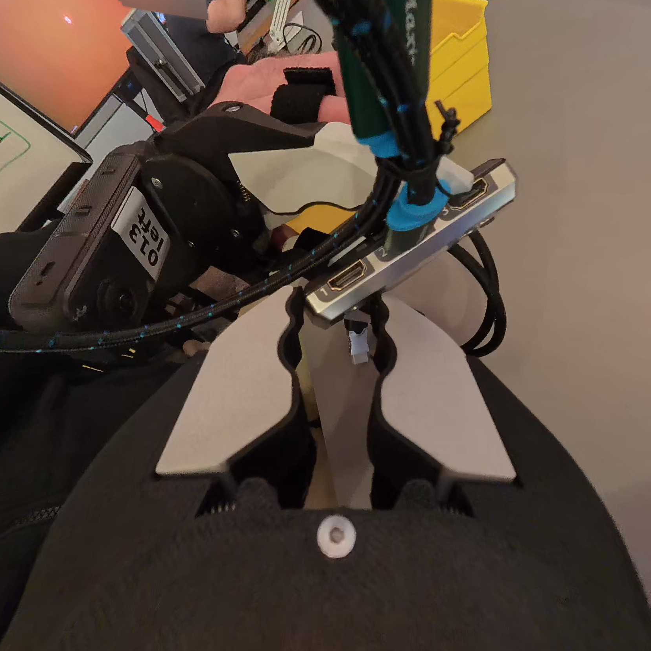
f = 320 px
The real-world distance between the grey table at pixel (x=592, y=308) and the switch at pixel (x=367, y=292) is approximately 7.8in.
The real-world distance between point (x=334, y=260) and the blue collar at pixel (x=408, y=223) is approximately 1.6in.
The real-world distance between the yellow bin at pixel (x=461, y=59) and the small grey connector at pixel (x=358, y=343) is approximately 11.9in.
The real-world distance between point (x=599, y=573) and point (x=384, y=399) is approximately 1.8in.
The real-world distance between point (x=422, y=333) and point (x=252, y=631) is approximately 3.1in.
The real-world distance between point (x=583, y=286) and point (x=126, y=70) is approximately 152.0in.
